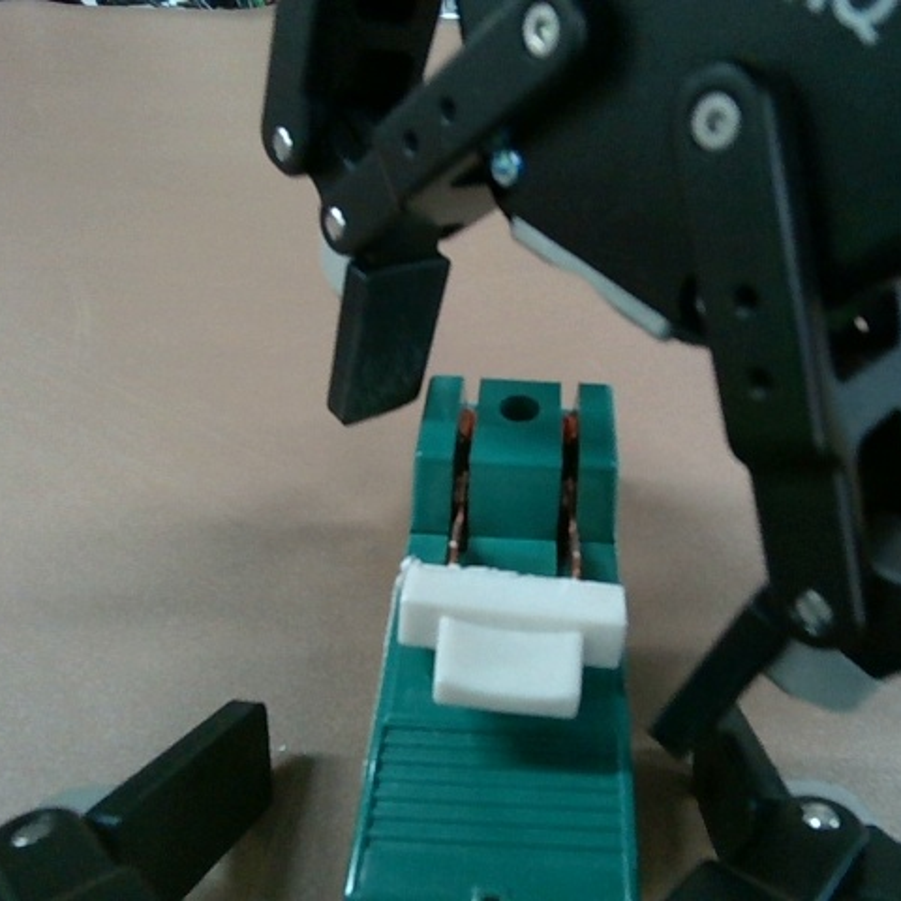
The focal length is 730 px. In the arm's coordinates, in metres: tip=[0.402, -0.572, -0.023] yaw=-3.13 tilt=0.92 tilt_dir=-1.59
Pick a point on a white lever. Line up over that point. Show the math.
White lever: at (513, 641)
Where the gripper would land: (476, 733)
Offset right in the image: about 0.007 m
Offset up in the image: about -0.013 m (as if seen from straight overhead; perspective puts the point's pixel above the landing spot)
Image right, in the arm's axes = (cos(yaw), sin(yaw)) = (cos(-3.13), sin(-3.13)) = (-1.000, -0.012)
Image up, in the arm's axes = (-sin(yaw), cos(yaw)) = (0.012, -1.000)
Move = offset right * image right + offset up * image up = 0.007 * (-1.000, -0.012) + (-0.013) * (0.012, -1.000) = (-0.007, 0.013) m
New position = tip + move = (0.402, -0.572) + (-0.007, 0.013) = (0.395, -0.559) m
Length of the move = sqrt((-0.007)^2 + 0.013^2) = 0.015 m
Already lined up (within 0.02 m)? 0.015 < 0.02, so yes
